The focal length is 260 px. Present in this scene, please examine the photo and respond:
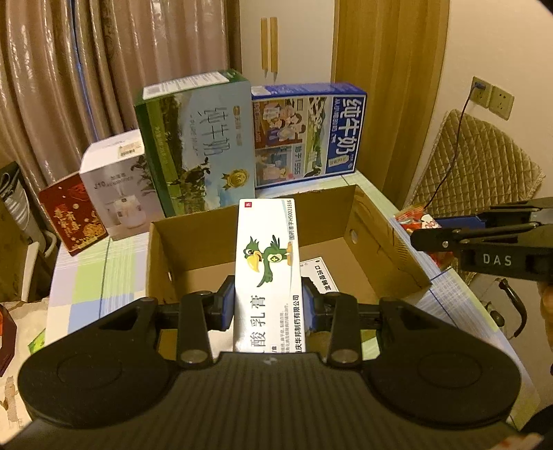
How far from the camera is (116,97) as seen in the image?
102.0cm

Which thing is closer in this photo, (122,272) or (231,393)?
(231,393)

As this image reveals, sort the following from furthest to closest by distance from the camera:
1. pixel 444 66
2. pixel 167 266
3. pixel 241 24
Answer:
1. pixel 241 24
2. pixel 444 66
3. pixel 167 266

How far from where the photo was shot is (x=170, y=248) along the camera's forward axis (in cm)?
38.2

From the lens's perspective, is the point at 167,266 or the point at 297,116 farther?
the point at 297,116

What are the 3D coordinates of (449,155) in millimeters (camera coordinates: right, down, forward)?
(615, -218, 712)

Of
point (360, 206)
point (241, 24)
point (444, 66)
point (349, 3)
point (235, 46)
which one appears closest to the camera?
point (360, 206)

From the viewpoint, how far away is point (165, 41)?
35.84 inches

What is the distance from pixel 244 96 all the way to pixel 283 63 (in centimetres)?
48.5

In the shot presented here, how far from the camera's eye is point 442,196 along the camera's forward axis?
30.58 inches

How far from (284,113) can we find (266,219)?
0.404 meters

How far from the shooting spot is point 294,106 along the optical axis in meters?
0.487

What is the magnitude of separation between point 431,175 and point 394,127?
0.768 feet

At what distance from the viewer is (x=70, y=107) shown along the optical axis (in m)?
0.905

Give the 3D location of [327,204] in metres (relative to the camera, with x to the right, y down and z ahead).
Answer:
(0.092, -0.025, 0.410)

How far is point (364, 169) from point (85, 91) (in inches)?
50.50

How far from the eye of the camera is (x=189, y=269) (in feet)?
1.405

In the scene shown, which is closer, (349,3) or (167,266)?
(167,266)

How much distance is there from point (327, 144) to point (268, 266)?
0.495 metres

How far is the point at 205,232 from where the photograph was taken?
38.2cm

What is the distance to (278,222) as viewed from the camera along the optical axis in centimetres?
15.1

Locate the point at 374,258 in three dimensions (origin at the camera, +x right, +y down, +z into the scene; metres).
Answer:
(0.167, 0.062, 0.387)

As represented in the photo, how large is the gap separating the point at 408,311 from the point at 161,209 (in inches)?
19.18
